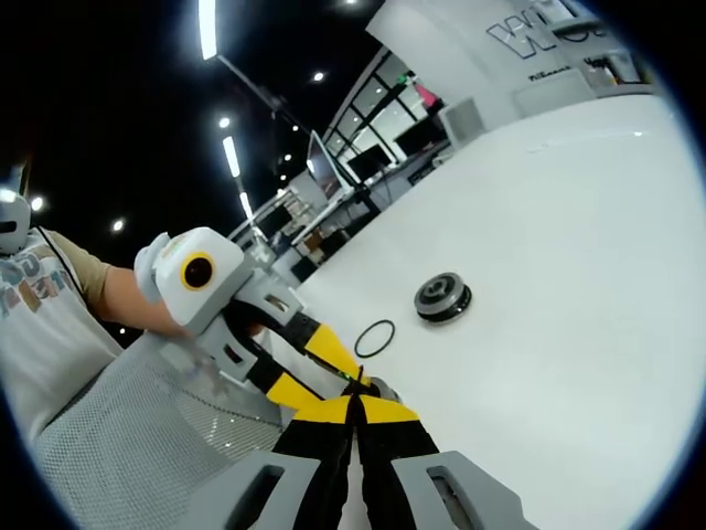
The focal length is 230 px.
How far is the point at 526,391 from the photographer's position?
82mm

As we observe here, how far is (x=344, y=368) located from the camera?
136mm

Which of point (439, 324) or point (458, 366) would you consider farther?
point (439, 324)

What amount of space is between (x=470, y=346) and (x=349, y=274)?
30.1cm

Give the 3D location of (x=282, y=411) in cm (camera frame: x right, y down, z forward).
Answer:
(-7.3, 13.0, 19.8)

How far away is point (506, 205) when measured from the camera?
0.232m

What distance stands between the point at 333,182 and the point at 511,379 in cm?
77.0

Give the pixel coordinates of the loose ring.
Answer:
(374, 337)

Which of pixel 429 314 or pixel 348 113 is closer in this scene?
pixel 429 314

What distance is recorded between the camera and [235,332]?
0.165 m

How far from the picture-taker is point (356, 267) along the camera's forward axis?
1.355ft

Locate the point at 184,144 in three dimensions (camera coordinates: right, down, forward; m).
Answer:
(-1.917, -1.529, 1.747)

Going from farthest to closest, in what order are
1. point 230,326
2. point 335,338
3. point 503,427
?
point 230,326 → point 335,338 → point 503,427

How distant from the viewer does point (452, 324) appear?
157mm

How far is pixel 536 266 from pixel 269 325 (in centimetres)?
20.9

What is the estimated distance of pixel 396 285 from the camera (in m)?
0.263

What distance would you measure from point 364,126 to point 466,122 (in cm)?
288.5

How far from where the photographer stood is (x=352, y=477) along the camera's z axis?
100 millimetres
